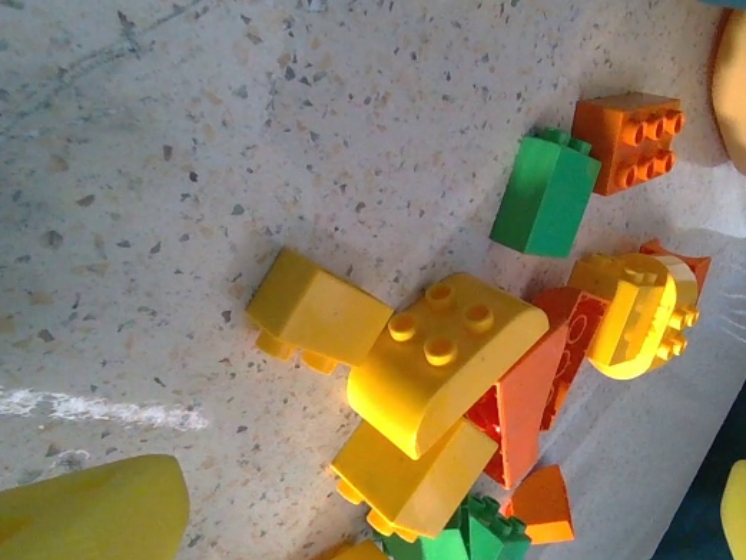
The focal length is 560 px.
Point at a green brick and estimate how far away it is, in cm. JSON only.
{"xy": [554, 174], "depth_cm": 18.5}
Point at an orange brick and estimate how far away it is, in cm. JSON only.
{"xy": [627, 128], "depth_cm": 19.8}
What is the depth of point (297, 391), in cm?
16.0
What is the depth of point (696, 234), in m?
0.36
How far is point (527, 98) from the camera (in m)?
0.18
